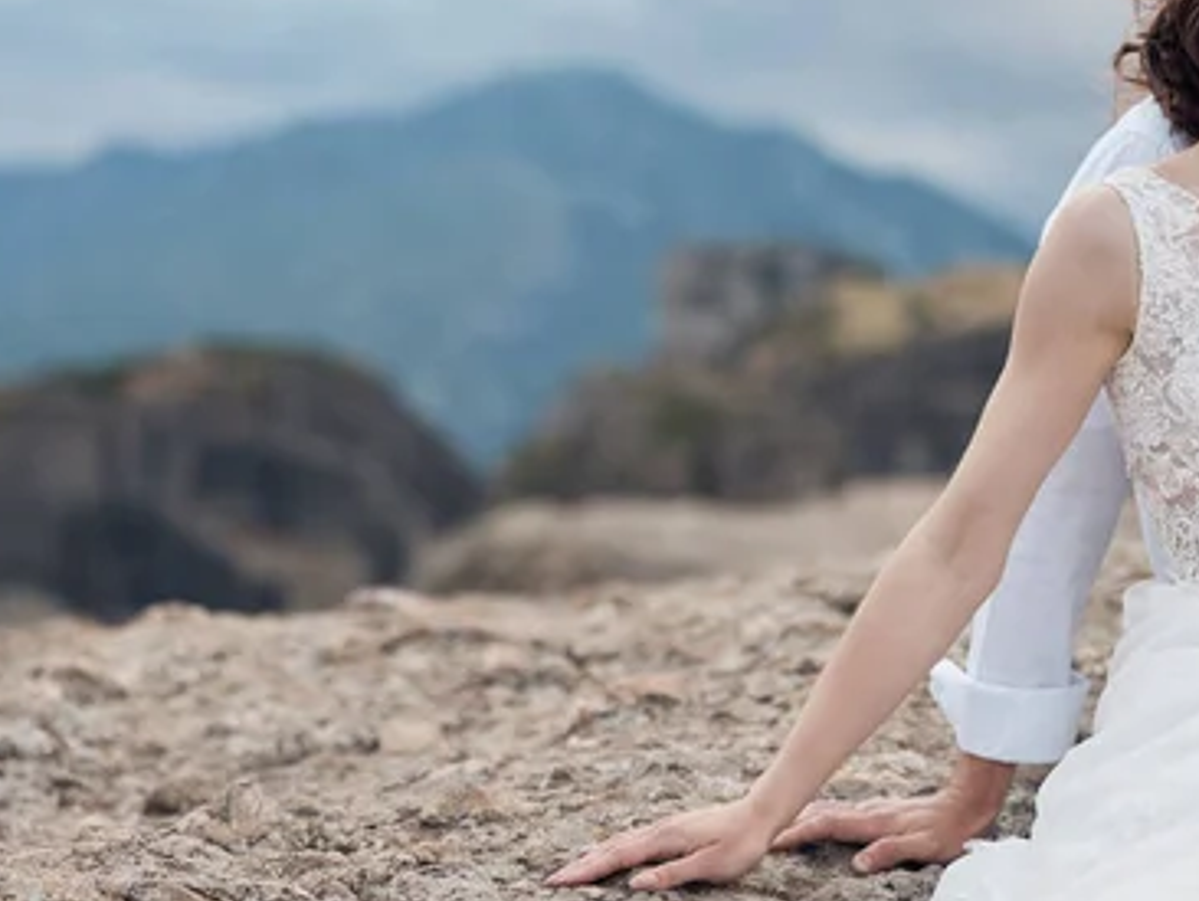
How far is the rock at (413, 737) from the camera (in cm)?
584.8
